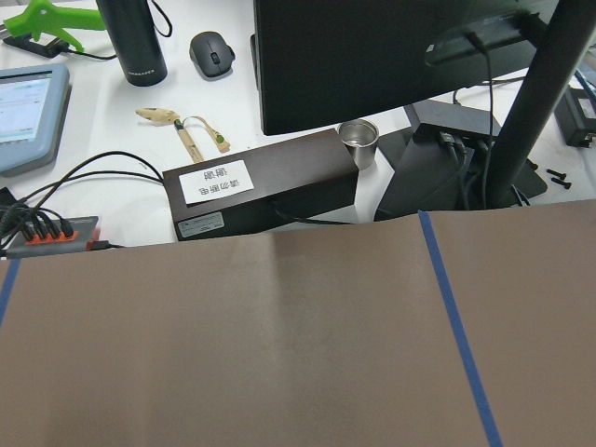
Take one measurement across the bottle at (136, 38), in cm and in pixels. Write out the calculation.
Actual size ~ 6.8 cm
Edges: (113, 46), (155, 32)
Size in the image = sqrt((155 - 113)**2 + (46 - 32)**2) = 44 px
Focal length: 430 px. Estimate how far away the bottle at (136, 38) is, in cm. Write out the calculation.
Distance = focal length * actual size / size in the image = 430 * 6.8 / 44 = 66.5 cm
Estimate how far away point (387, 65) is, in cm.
42.7
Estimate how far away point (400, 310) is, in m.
0.380
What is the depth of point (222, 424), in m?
0.329
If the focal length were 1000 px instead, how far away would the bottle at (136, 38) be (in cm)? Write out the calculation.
Distance = focal length * actual size / size in the image = 1000 * 6.8 / 44 = 154.5 cm
